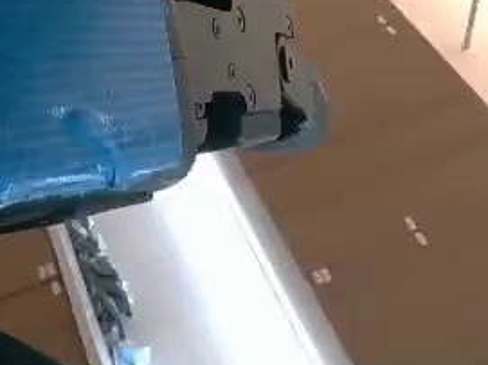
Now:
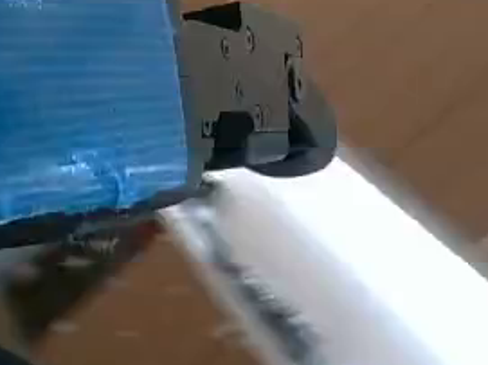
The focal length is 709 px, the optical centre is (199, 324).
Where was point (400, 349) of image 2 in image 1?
[208, 346]
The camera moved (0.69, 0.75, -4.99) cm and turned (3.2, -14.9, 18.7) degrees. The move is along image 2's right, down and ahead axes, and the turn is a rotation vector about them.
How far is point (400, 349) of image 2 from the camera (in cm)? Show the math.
In image 1: (208, 346)
Lens distortion: small
Without the rotation = (208, 346) rotated by (-3.2, 14.9, -18.7) degrees = (408, 352)
Parallax in x = 408 - 400 = 8 px, too small to triangulate
Estimated depth: about 225.4 cm
